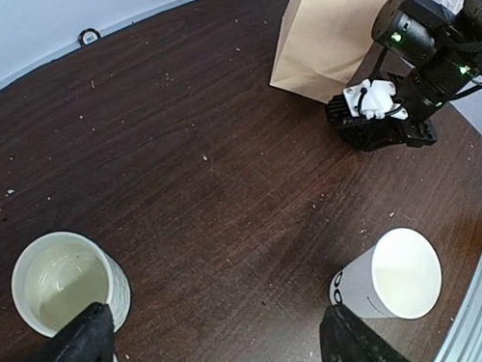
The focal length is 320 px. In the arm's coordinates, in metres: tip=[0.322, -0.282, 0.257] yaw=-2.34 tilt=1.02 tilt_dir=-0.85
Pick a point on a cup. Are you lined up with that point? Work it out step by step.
Cup: at (393, 281)
Spot straight below the gripper: (185, 339)
Gap right in the image ≈ 0.208 m
Gap up in the image ≈ 0.044 m
Image right, in the arm's axes = (cos(yaw), sin(yaw)) = (cos(-2.34), sin(-2.34)) = (-0.696, -0.718)
Image up, in the arm's axes = (-sin(yaw), cos(yaw)) = (0.718, -0.696)
Move = gap right × image right + gap up × image up = 0.208 × (-0.696, -0.718) + 0.044 × (0.718, -0.696) = (-0.113, -0.180) m
New position = tip + move = (0.322, -0.282) + (-0.113, -0.180) = (0.209, -0.462) m
Length of the move = √((-0.113)² + (-0.180)²) = 0.213 m
Lined up (within 0.02 m)? 0.213 ≥ 0.02, so no
